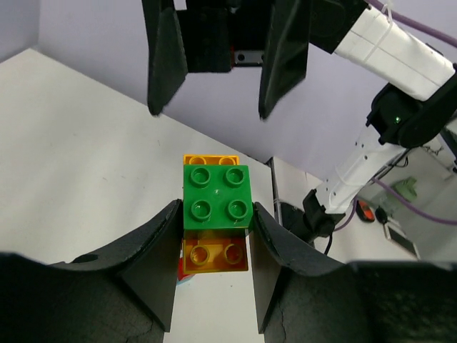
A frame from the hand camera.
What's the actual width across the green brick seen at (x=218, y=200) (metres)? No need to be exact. Roughly 0.03 metres
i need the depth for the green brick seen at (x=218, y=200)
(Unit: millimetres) Roughly 127 millimetres
